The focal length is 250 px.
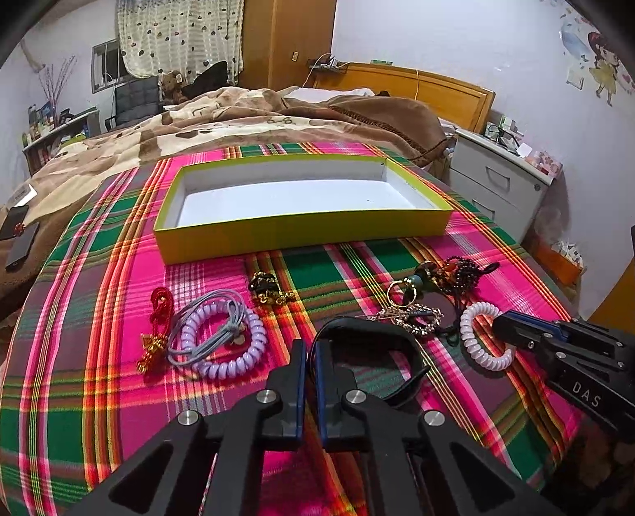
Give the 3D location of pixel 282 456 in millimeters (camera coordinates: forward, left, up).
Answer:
(91, 16, -93)

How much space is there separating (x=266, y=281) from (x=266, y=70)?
85.37 inches

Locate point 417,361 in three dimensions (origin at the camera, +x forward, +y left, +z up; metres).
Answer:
(0.128, -0.058, -0.058)

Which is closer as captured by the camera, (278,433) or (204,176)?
(278,433)

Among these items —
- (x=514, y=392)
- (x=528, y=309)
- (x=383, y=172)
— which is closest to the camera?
(x=514, y=392)

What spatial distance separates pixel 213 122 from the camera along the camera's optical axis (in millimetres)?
931

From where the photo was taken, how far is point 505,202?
2.336 feet

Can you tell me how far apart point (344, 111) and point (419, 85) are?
622mm

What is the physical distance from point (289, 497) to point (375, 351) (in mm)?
98

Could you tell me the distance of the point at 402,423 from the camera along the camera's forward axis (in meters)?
0.062

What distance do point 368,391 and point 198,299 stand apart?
11.9cm

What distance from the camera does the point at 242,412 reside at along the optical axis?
65mm

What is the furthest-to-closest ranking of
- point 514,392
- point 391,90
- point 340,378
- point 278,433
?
point 391,90
point 514,392
point 340,378
point 278,433

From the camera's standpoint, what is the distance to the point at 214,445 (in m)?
0.056

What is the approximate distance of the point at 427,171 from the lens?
823mm

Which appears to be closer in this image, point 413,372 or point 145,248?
point 413,372

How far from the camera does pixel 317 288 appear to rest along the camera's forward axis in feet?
0.589

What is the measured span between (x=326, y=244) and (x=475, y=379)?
0.160 m

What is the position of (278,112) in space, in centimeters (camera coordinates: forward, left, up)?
(111.2, 19.1, 73.8)

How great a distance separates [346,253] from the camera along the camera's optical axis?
214 millimetres

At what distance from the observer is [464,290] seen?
0.189 m

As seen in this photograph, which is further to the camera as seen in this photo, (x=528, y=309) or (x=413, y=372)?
(x=528, y=309)

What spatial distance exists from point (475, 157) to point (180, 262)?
3.198 feet
